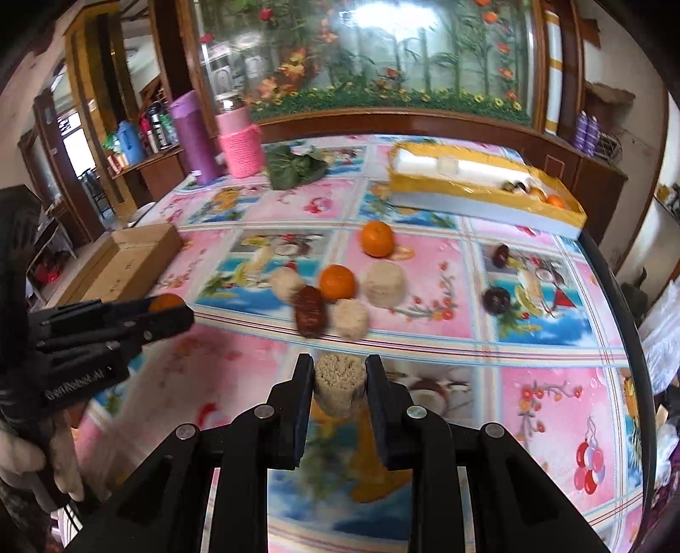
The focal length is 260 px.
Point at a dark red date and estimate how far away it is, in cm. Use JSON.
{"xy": [310, 312], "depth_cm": 19.4}
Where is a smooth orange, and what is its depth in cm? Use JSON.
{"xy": [336, 282], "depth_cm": 20.8}
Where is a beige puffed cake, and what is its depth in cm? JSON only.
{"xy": [340, 385], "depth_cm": 10.6}
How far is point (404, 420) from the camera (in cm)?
7.3
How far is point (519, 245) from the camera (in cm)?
25.1
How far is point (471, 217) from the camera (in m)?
0.293
